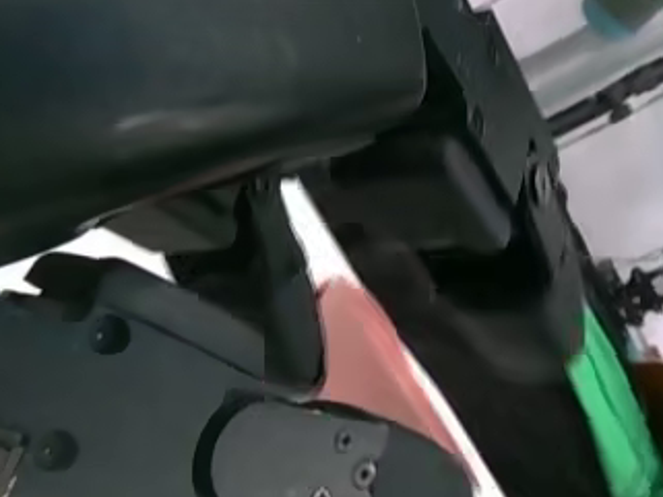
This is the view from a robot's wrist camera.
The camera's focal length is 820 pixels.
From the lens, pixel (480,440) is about 96.0cm away.
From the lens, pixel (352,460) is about 12.6cm away.
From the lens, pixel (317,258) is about 63.2cm away.
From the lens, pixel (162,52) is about 6.9cm away.
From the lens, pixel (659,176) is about 196.0cm away.
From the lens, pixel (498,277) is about 13.1cm away.
